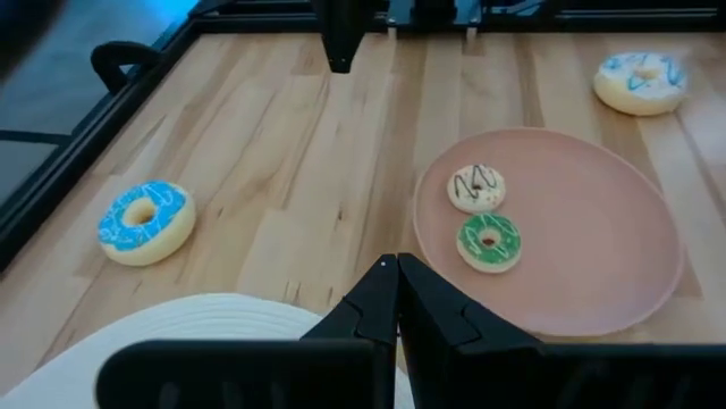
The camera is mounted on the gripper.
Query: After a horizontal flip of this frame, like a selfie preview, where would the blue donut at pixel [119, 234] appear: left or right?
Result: right
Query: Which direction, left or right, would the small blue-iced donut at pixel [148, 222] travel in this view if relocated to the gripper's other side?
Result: right
